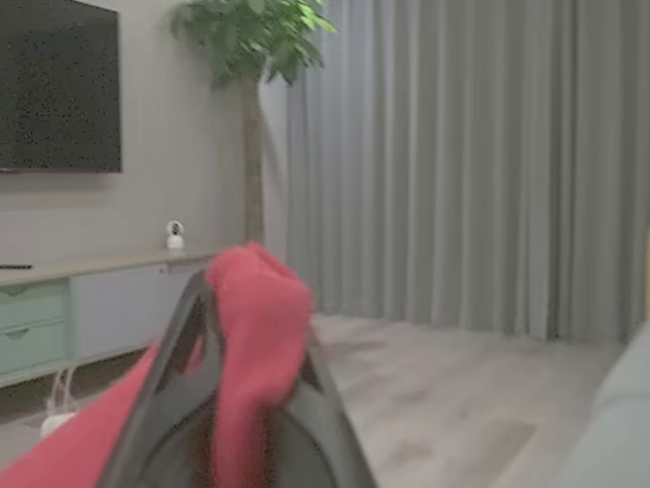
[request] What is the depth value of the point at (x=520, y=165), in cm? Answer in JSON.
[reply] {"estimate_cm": 379}
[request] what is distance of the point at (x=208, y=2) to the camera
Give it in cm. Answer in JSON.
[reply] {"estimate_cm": 361}
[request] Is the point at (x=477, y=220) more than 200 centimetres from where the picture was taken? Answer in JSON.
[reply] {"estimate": true}
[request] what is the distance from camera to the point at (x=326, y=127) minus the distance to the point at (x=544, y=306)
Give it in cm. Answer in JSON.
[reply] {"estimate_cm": 63}
